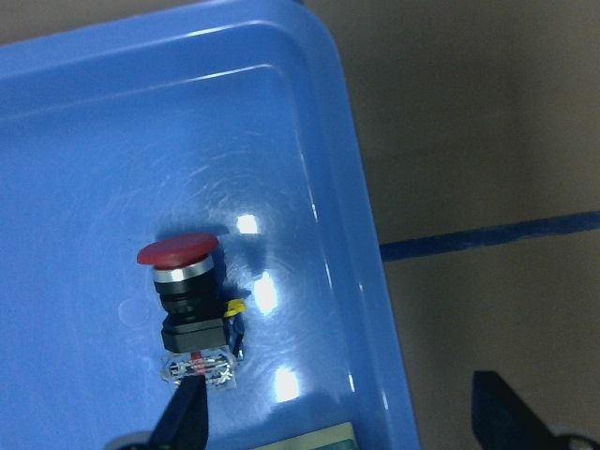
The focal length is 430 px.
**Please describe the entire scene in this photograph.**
A red mushroom-style push button with a metallic collar and a black body lies on its side in a shiny blue tray, with a partly visible pale green object at the bottom edge. The tray rests on a brownish-grey surface crossed by a dark blue stripe. Dark gripper fingers are visible at the lower edge of the view.

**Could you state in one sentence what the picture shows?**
The picture shows a red-capped push button lying in a blue tray, viewed from above with dark gripper fingers at the lower edge.

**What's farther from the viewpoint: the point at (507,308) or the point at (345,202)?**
The point at (507,308)

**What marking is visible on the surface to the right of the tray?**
A dark blue stripe.

